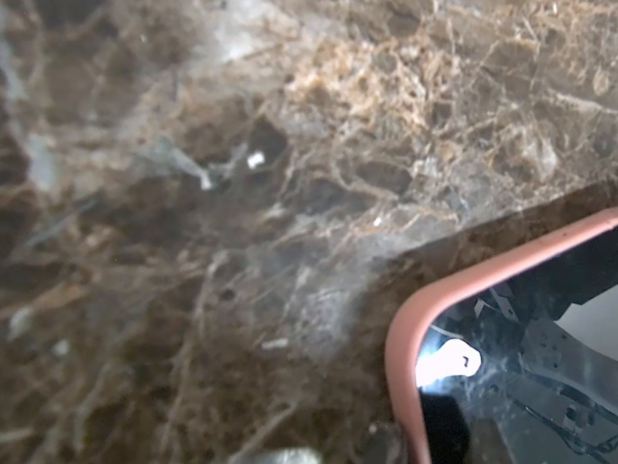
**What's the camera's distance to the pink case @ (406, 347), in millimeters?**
around 93 millimeters

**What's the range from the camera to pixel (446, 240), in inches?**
around 4.1 inches

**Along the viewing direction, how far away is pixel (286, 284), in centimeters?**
around 9.3 centimeters

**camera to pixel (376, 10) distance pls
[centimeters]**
around 9.6 centimeters

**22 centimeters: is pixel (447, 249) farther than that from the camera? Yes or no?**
no

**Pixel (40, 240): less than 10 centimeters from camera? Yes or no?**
yes

